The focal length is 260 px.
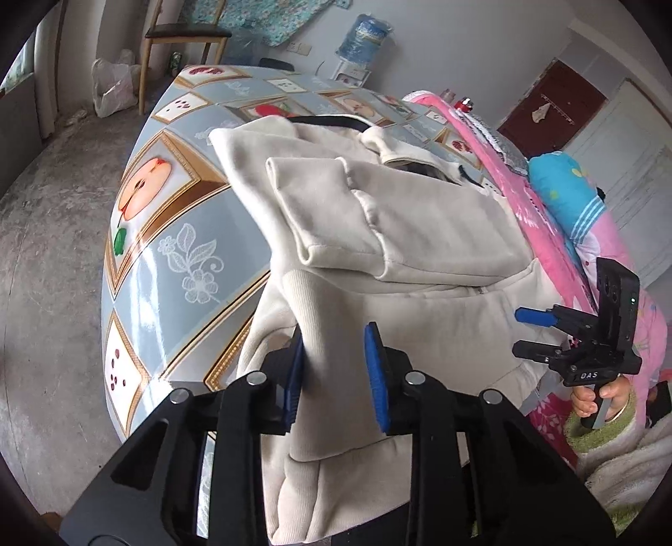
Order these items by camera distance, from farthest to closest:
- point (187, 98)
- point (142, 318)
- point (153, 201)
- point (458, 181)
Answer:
point (458, 181) → point (187, 98) → point (153, 201) → point (142, 318)

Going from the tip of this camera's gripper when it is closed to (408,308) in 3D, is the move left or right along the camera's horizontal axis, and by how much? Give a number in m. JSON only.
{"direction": "right", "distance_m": 0.049}

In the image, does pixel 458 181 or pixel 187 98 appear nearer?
pixel 187 98

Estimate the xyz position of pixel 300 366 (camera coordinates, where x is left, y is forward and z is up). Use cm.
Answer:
(1.5, 9.5, -3.9)

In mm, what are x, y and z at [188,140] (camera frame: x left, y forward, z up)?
(145, 197, 123)

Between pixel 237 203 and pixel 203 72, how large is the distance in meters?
0.33

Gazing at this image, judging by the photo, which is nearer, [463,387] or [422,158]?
[463,387]

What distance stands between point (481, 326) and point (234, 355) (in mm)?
209

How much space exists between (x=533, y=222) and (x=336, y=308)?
63.2 cm

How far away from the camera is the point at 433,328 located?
0.18 meters

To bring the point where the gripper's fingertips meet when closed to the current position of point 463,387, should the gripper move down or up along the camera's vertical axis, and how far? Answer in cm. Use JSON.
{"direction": "down", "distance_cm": 5.5}

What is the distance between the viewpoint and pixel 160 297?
12.6 centimetres

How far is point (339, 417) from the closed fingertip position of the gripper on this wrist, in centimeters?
4.3

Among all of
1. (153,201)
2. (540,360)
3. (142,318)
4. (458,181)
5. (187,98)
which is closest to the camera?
(142,318)

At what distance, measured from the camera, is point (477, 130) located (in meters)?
0.82

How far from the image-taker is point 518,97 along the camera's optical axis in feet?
6.67

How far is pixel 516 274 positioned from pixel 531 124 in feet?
10.44

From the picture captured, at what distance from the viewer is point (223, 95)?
0.27 m

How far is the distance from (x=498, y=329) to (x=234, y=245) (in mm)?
252

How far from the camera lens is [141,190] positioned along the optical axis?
0.536 feet

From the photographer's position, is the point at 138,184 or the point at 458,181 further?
the point at 458,181

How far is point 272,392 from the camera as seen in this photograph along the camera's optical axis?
72 mm

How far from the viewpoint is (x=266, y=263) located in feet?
0.54

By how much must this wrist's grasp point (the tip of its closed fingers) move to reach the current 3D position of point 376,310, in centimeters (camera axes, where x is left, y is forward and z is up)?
(-2.4, 3.0, 0.7)

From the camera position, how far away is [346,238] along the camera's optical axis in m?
0.18

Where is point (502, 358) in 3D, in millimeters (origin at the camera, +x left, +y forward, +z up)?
(-157, 199, -87)

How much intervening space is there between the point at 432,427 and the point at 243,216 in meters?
0.17
